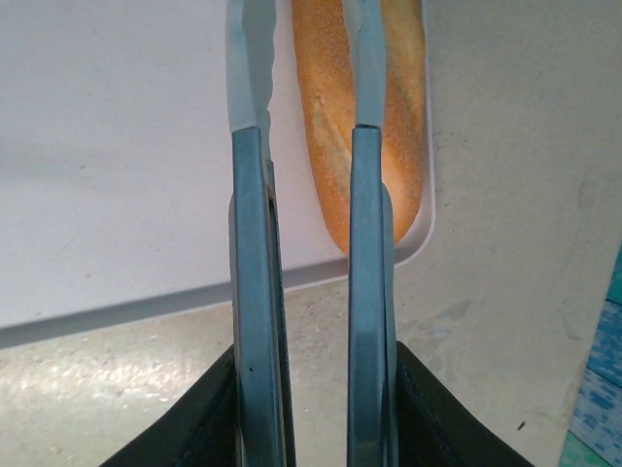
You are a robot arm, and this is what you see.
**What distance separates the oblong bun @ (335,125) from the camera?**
It's roughly 19.6 cm from the lens.

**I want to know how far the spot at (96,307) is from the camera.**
I'd say 23.1 cm.

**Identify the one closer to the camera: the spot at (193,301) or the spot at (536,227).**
Pretty sure it's the spot at (193,301).

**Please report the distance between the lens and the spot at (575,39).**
The camera is 27.7 cm from the spot at (575,39).

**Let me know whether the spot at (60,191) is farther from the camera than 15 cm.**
Yes.

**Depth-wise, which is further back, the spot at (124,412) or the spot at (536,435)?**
The spot at (536,435), by depth.

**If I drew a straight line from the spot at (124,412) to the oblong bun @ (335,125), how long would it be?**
It comes to 23.0 cm.

